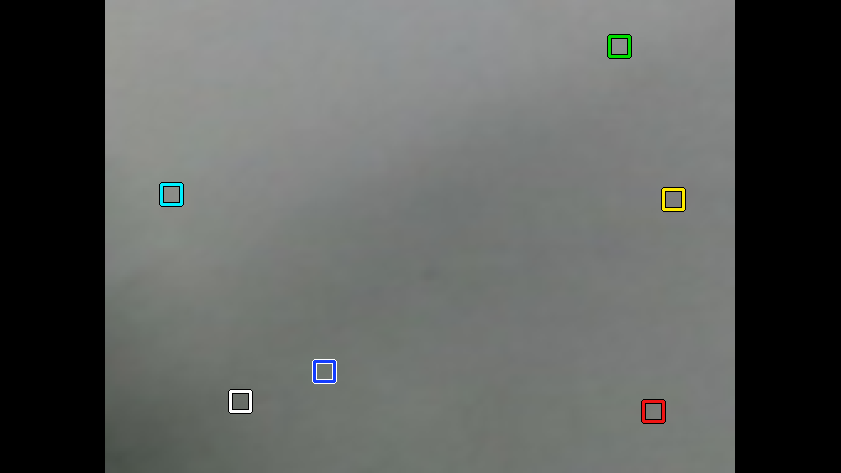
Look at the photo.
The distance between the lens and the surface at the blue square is 10.4 cm.
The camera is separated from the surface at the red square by 10.1 cm.
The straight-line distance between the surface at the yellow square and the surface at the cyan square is 5.1 cm.
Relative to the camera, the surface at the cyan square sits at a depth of 11.1 cm.
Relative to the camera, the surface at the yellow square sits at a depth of 10.8 cm.
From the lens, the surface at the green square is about 11.4 cm away.
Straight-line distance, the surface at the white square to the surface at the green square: 5.4 cm.
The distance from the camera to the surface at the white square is 10.3 cm.
